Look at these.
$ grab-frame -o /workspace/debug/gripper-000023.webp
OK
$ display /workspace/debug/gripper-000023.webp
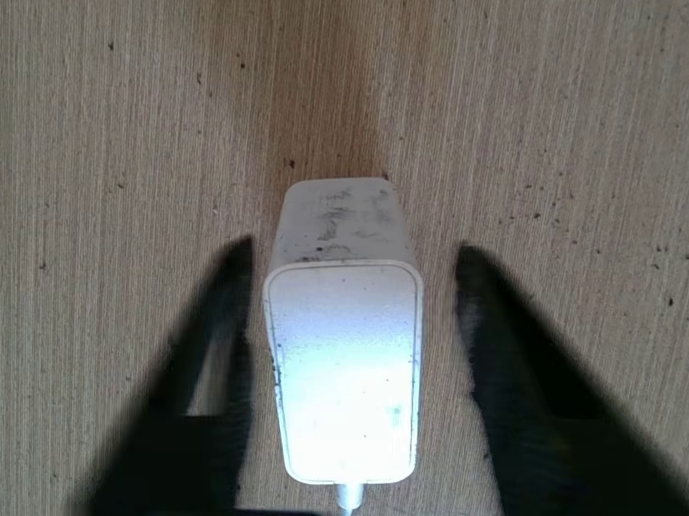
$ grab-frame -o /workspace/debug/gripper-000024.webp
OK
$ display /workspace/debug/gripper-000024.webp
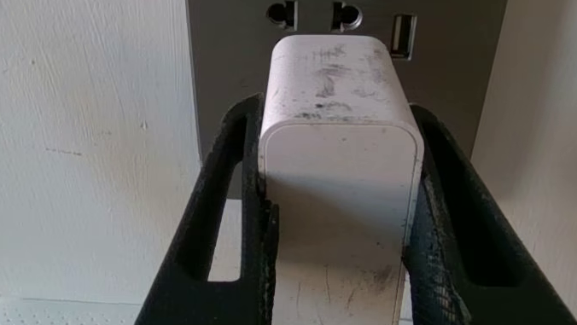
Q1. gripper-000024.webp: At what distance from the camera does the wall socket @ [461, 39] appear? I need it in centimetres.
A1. 15.7cm

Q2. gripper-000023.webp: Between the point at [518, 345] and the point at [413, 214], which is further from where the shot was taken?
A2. The point at [413, 214]

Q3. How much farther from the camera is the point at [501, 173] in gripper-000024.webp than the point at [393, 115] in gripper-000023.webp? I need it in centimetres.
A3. 4.2cm

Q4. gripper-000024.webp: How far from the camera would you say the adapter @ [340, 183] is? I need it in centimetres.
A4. 10.2cm

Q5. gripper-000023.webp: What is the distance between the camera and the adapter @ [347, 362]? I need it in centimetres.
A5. 9.8cm

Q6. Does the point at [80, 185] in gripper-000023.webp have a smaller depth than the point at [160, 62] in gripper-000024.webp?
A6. Yes

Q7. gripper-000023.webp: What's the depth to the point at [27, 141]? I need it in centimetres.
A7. 14.6cm

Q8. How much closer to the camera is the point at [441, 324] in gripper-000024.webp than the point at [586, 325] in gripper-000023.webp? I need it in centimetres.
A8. 7.3cm

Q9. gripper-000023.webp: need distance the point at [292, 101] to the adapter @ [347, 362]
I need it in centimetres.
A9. 7.8cm

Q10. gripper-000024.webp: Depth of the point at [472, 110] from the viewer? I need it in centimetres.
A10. 17.0cm

